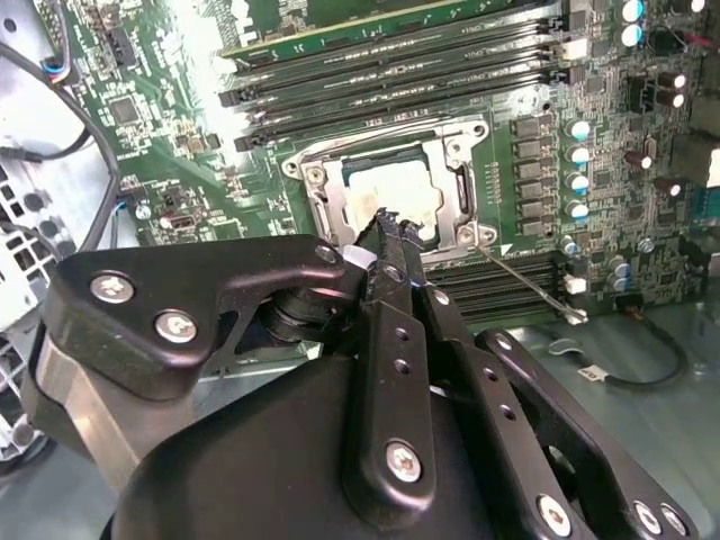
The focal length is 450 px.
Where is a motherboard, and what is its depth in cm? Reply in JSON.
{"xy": [521, 126], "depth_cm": 20.6}
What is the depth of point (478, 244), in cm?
23.9
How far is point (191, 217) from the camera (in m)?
0.230
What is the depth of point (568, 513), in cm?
6.6
